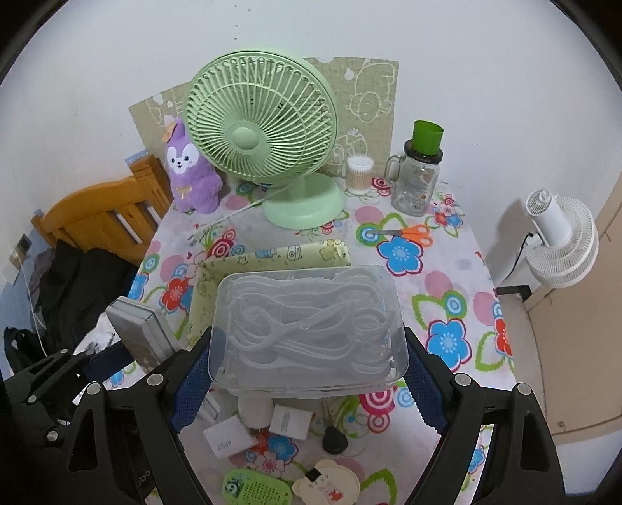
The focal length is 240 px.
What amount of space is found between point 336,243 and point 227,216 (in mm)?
299

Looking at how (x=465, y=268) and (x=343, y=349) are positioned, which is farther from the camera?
(x=465, y=268)

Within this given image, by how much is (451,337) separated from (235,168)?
405 mm

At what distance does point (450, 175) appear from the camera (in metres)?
0.511

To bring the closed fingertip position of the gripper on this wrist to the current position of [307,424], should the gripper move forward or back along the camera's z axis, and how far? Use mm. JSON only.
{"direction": "forward", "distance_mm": 111}

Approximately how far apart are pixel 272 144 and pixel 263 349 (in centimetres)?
25.1

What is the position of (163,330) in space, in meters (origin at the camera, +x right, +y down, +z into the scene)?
(-0.084, 0.037, 0.116)

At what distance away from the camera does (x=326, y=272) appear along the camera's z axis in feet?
0.370

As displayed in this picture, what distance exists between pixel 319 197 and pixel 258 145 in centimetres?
21.5

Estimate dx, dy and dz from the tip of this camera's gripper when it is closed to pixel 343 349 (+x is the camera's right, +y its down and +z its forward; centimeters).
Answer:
(1.4, 0.0, -3.0)

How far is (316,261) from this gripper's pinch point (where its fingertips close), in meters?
0.187

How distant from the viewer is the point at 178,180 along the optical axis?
1.439 ft

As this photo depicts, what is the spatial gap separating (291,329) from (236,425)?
9.19 inches

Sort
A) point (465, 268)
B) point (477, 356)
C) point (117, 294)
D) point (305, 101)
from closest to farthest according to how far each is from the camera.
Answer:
1. point (305, 101)
2. point (477, 356)
3. point (465, 268)
4. point (117, 294)

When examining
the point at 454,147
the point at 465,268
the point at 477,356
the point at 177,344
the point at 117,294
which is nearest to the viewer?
the point at 177,344

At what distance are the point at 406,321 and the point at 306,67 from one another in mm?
357

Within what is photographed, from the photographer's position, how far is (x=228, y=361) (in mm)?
96

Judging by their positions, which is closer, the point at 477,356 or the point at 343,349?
the point at 343,349

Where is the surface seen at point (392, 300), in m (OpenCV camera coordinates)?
(0.038, 0.016, 0.106)

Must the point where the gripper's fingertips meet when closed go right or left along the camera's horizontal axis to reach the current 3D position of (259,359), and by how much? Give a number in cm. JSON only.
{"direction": "left", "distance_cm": 2.3}

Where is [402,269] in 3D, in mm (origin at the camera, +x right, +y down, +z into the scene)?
(155, 6, 380)

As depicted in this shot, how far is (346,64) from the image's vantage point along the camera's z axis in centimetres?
32.7

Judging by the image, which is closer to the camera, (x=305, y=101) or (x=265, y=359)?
(x=265, y=359)

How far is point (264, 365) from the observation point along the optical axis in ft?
0.320

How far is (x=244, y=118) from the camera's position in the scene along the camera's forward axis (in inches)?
9.27

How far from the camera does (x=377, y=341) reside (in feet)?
0.324

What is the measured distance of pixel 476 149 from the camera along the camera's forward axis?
0.434 meters
